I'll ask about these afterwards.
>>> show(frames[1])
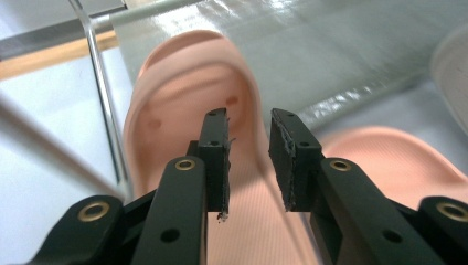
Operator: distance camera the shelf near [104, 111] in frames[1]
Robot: around 0.22m
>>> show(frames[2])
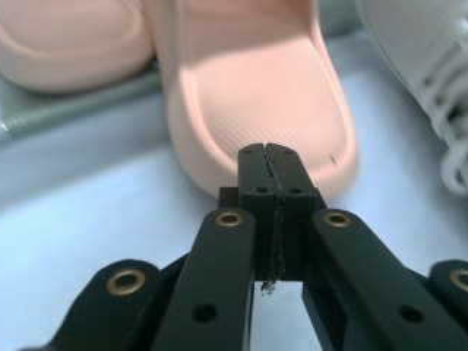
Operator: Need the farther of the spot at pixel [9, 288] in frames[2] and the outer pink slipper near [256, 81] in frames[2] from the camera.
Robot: the outer pink slipper near [256, 81] in frames[2]
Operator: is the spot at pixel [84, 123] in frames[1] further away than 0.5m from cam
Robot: nope
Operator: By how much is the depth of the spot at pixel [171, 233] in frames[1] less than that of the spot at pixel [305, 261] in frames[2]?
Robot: 0.03m
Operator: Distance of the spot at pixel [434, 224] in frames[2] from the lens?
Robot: around 0.16m
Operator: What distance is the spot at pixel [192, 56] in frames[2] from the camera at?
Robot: around 0.16m
